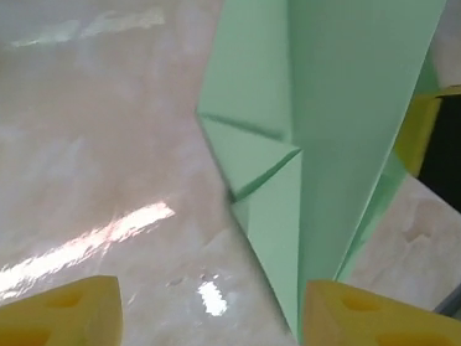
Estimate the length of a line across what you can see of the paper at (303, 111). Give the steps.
True span ≈ 8.0 cm
Edge pixels: (203, 84), (395, 136)
Apparent span = √((395 − 203)² + (136 − 84)²) = 199 px
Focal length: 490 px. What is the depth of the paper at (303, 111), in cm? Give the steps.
Distance = focal length × true span ÷ apparent span = 490 × 8.0 ÷ 199 = 19.7 cm
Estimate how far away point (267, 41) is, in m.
0.20
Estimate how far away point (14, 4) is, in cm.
14.0
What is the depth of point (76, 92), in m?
0.15
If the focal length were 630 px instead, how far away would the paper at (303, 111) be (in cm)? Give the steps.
Distance = focal length × true span ÷ apparent span = 630 × 8.0 ÷ 199 = 25.3 cm
